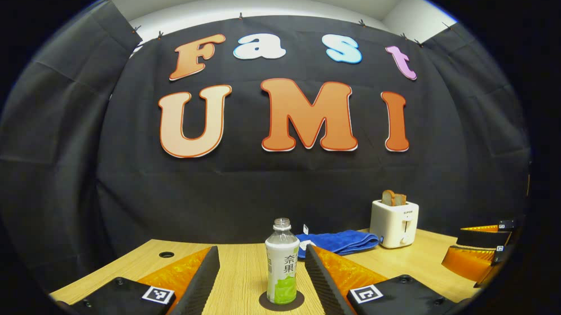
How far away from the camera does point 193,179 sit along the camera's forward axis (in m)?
0.571

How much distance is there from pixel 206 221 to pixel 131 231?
0.387m

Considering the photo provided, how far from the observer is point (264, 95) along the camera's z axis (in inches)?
24.80

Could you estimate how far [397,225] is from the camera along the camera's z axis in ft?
1.474

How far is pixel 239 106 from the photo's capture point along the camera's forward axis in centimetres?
61.7

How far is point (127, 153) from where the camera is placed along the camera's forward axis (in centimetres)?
54.3

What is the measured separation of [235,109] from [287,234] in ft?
1.699

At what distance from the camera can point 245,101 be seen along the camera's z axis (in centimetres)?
62.1

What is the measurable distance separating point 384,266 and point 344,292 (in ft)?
1.563

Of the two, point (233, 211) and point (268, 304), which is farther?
point (233, 211)

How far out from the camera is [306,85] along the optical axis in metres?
0.652

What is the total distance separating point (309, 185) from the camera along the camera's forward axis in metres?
0.630

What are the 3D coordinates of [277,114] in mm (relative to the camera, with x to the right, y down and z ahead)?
(-7, -173, 618)

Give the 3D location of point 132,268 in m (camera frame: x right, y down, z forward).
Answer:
(-0.416, 0.357, 0.283)

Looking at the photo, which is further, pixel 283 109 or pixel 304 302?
pixel 283 109

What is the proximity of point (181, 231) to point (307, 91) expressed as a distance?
78.3cm

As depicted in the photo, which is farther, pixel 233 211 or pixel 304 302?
pixel 233 211
